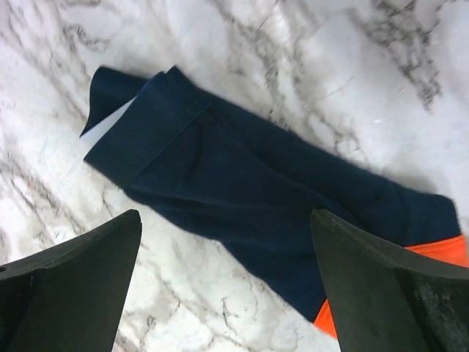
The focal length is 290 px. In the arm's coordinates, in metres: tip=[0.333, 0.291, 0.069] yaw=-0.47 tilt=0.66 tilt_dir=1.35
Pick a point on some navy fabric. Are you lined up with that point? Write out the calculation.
Navy fabric: pixel (231, 177)
Where the gripper would land if lowered straight down: (234, 199)
Gap right in the image ≈ -0.001 m
Gap up in the image ≈ 0.013 m
Image right, in the arm's axes = (cos(yaw), sin(yaw)) = (cos(-0.47), sin(-0.47)) = (0.892, -0.453)
Image up, in the arm's axes = (-sin(yaw), cos(yaw)) = (0.453, 0.892)
Move = gap right × image right + gap up × image up = -0.001 × (0.892, -0.453) + 0.013 × (0.453, 0.892) = (0.005, 0.012) m
Target = tip + move = (0.333, 0.291) + (0.005, 0.012) = (0.338, 0.303) m
Length of the move = √(0.005² + 0.012²) = 0.013 m
Lined up (within 0.02 m)? 0.013 < 0.02, so yes
